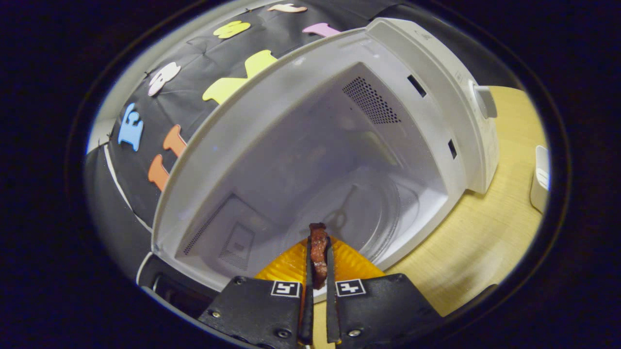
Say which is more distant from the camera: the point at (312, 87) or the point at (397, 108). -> The point at (397, 108).
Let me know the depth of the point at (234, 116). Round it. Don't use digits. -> Six centimetres.
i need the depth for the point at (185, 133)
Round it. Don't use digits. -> Forty-four centimetres.
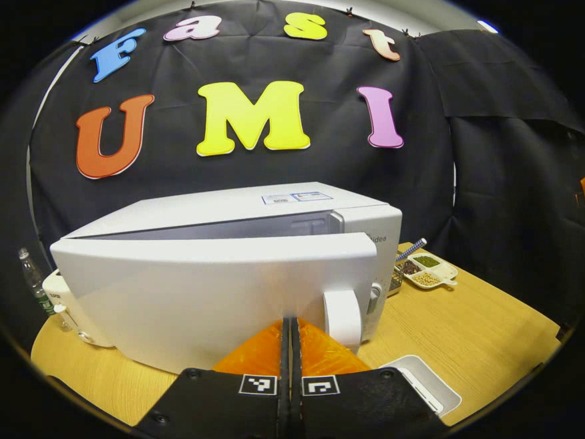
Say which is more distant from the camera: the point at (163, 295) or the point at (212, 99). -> The point at (212, 99).
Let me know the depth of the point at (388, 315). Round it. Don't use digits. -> Thirty-three centimetres.
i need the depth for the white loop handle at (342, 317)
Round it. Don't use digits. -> Twelve centimetres.
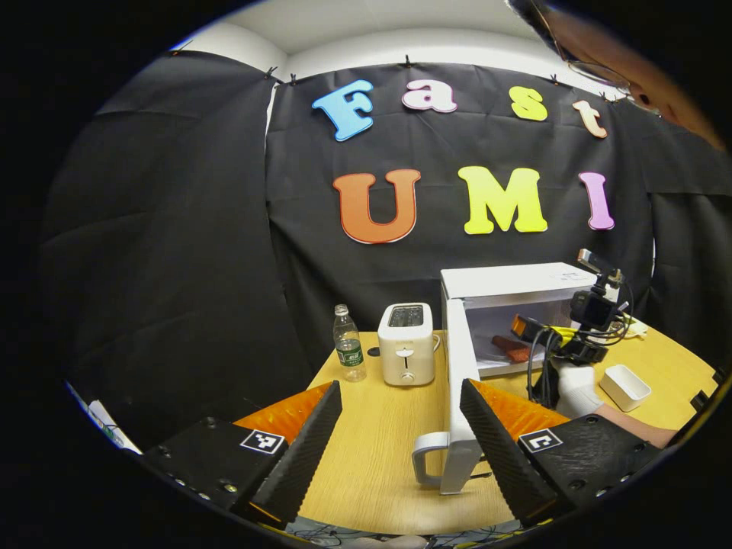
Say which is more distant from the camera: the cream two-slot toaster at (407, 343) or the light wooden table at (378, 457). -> The cream two-slot toaster.
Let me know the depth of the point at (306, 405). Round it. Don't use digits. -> Eleven centimetres.
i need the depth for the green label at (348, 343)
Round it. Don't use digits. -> Fifty-two centimetres.
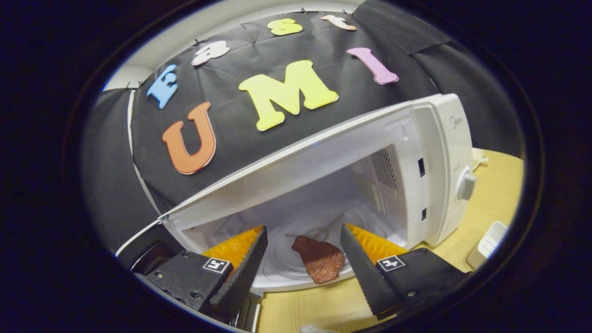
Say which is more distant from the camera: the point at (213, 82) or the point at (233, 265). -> The point at (213, 82).
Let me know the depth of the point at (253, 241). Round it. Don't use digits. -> Eleven centimetres.
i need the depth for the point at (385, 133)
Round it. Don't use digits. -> Ten centimetres.
